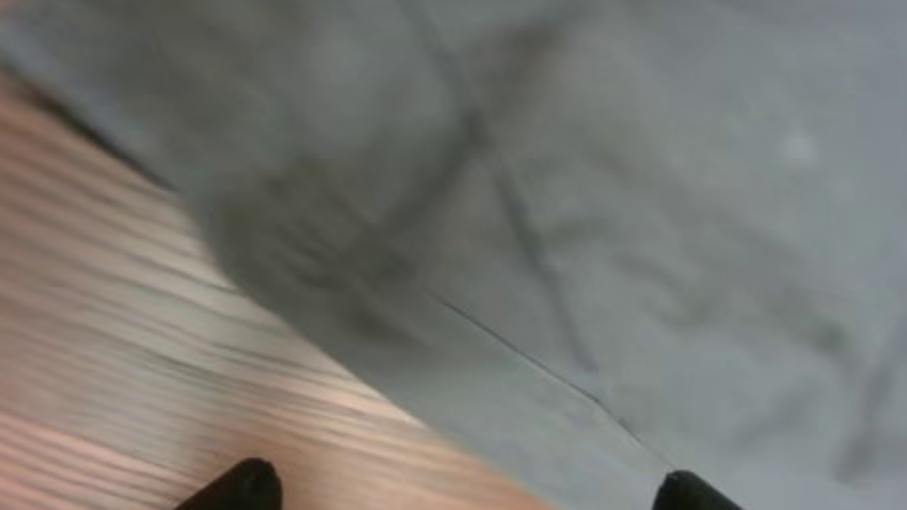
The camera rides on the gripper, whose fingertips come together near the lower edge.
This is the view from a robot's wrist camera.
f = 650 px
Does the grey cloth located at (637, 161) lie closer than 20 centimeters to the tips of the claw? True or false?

True

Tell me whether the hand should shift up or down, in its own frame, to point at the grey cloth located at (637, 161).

Up

